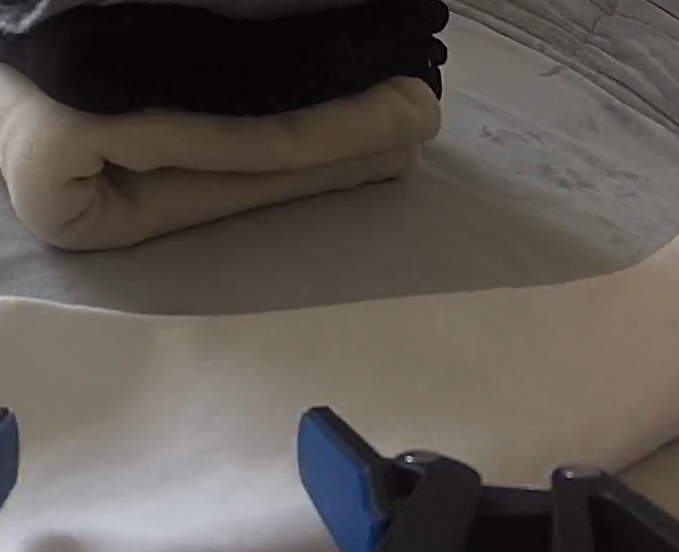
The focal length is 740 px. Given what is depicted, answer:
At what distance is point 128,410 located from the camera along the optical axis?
0.645 feet

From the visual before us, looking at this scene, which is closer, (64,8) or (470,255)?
(64,8)

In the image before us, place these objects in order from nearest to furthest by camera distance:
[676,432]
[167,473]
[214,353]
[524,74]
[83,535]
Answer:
[83,535] < [167,473] < [214,353] < [676,432] < [524,74]

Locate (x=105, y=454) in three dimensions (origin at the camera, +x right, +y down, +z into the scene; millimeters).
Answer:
(-59, 47, 181)

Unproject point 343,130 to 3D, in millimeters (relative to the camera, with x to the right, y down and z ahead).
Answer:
(3, -57, 287)

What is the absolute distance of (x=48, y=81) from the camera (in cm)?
21.1

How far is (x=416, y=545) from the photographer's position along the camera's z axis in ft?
0.27

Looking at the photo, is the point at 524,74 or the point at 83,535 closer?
the point at 83,535

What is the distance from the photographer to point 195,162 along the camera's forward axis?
9.98 inches

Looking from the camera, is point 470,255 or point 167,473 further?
point 470,255

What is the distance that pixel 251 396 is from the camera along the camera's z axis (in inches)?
8.49

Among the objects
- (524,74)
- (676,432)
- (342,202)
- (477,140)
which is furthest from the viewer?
(524,74)

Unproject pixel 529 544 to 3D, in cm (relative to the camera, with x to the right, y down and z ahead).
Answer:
(2.8, 3.6, 9.5)

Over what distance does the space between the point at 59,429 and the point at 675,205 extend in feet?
1.25

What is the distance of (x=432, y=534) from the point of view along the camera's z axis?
3.32 inches

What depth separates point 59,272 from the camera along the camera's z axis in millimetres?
236

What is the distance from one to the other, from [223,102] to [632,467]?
18.7 centimetres

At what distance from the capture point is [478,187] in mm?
373

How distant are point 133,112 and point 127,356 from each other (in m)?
0.08

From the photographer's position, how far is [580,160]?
43.3 cm

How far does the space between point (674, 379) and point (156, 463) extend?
0.20 metres

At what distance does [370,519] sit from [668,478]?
0.572 feet

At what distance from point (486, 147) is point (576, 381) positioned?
0.19m
